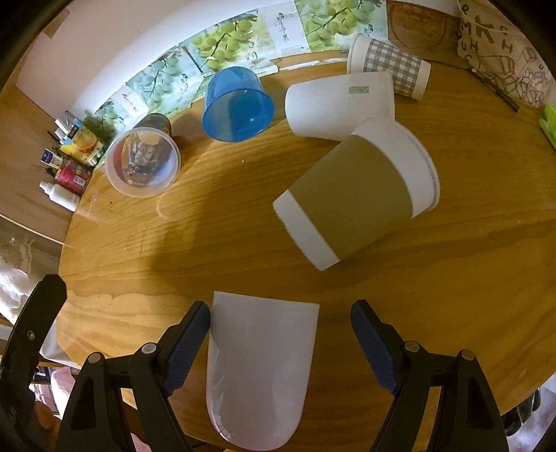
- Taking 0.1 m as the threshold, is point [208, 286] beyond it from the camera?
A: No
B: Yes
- B
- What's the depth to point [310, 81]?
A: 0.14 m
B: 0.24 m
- A
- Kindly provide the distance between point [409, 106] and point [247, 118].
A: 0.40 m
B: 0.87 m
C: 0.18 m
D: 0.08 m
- C
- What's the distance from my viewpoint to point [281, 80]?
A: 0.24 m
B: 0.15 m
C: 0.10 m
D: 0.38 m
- A
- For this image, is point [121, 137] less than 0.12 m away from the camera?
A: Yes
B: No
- B
